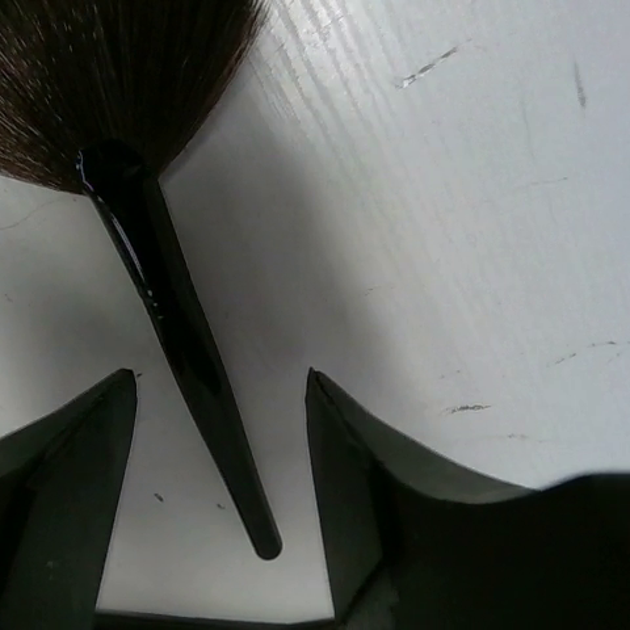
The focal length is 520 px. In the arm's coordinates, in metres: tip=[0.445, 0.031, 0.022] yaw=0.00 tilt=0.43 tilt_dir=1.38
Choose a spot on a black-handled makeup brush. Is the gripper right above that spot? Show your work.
Black-handled makeup brush: pixel (62, 95)
Where the gripper would land: (220, 379)
Gap right in the picture ≈ -0.033 m
Gap up in the picture ≈ 0.076 m
Picture right, in the arm's axes = (cos(yaw), sin(yaw)) = (cos(0.00), sin(0.00)) = (1.000, 0.000)
Picture up, in the arm's axes = (-sin(yaw), cos(yaw)) = (0.000, 1.000)
Move = gap right · picture right + gap up · picture up = -0.033 · (1.000, 0.000) + 0.076 · (0.000, 1.000) = (-0.033, 0.076) m
New position = tip + move = (0.445, 0.031) + (-0.033, 0.076) = (0.412, 0.107) m
Length of the move = √((-0.033)² + 0.076²) = 0.083 m
Lined up (within 0.02 m)? 0.083 ≥ 0.02, so no
